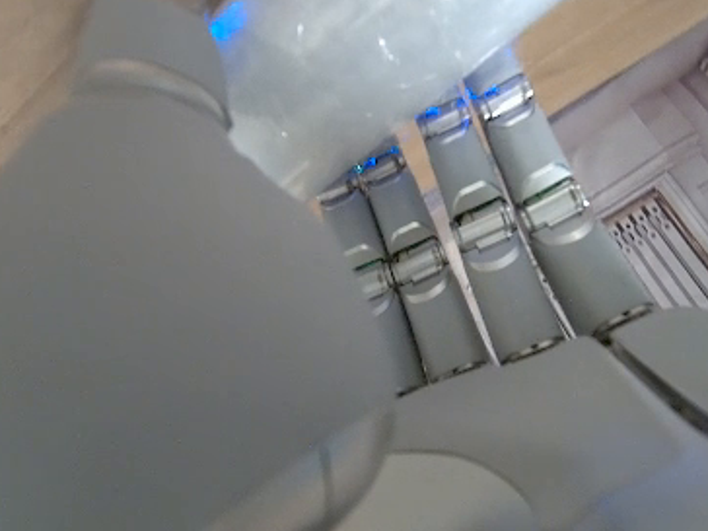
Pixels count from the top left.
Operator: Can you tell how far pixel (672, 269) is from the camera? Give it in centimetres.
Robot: Approximately 36.5 cm.
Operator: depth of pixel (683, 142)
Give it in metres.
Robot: Maybe 0.369 m.
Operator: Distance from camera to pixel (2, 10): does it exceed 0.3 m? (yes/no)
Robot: No.
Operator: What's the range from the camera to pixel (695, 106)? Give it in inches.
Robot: It's about 14.4 in away.
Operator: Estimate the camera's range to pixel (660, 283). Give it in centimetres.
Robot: I'd estimate 36.8 cm.
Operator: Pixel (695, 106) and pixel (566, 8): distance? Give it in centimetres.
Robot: My estimate is 19.3 cm.
